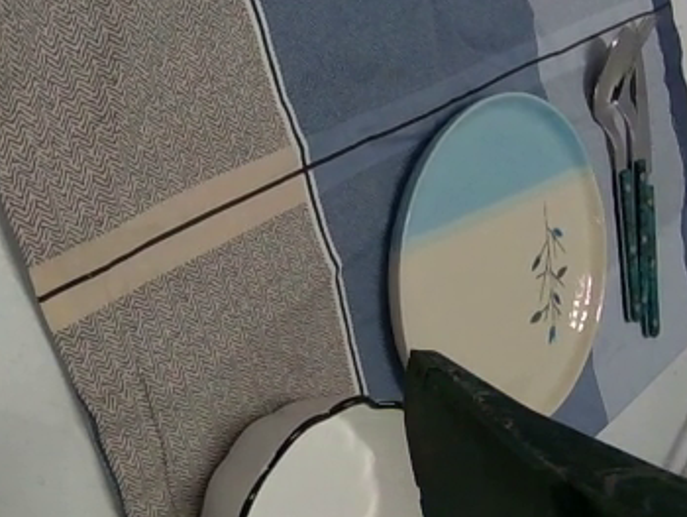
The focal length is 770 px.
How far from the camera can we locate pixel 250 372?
35.6 centimetres

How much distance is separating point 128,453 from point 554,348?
1.038 ft

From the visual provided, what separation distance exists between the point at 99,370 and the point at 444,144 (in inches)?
9.23

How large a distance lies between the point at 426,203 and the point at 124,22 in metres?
0.20

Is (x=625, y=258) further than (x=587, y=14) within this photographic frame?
Yes

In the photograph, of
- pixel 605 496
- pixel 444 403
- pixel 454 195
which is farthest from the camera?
pixel 454 195

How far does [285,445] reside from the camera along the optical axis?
322mm

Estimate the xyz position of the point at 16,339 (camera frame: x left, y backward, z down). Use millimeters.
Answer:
(125, -280, 31)

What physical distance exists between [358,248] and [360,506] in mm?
135

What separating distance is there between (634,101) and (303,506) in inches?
15.21

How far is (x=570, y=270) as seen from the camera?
1.769 feet

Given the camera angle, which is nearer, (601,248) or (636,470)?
(636,470)

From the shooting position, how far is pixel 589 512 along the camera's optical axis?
0.08m

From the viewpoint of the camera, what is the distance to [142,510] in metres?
0.32

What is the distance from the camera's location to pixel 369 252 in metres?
0.41

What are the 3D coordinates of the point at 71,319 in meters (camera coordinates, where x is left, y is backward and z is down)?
(0.107, -0.292, 0.024)

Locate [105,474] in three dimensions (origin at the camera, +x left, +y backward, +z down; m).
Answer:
(0.099, -0.310, 0.091)

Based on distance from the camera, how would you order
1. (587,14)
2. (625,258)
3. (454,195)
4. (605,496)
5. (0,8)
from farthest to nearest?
(625,258), (587,14), (454,195), (0,8), (605,496)

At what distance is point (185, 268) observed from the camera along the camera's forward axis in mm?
330

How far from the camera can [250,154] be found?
353 mm

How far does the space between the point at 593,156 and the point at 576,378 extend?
0.15 meters

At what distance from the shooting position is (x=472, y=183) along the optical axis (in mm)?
462
